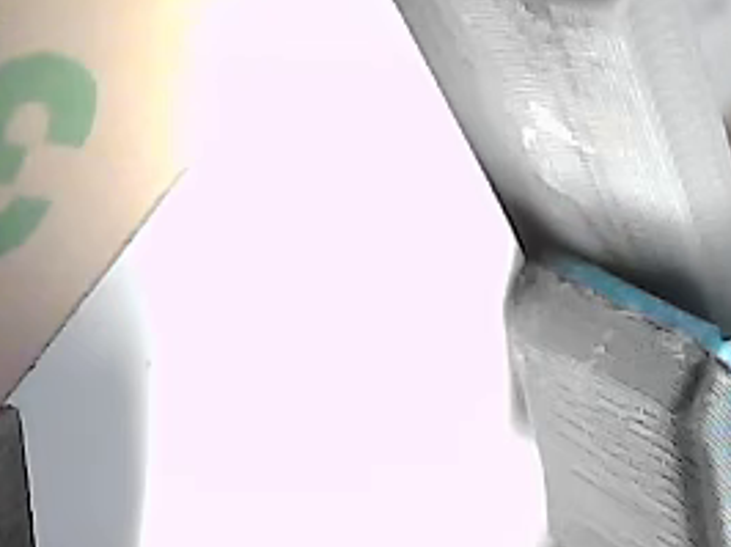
### Does the point at (x=636, y=28) lie beyond 0.3 m of the camera? Answer yes or no.
No.

### Checking: how far is the point at (x=707, y=202) from my camera right now? Tell me briefly.
Roughly 0.133 m.

### the depth at the point at (x=652, y=158)? Tell me briefly.
0.124 m, roughly.

### Range to the point at (x=680, y=213)? Tell me briefly.
I'd say 0.132 m.

### Estimate the camera's range to the point at (x=633, y=317). Tell me briefly.
0.138 m or so.

### How far would I have to move to get from the point at (x=680, y=213) to the point at (x=707, y=202) in a straight line? Tell me briefly.
Just about 0.003 m.

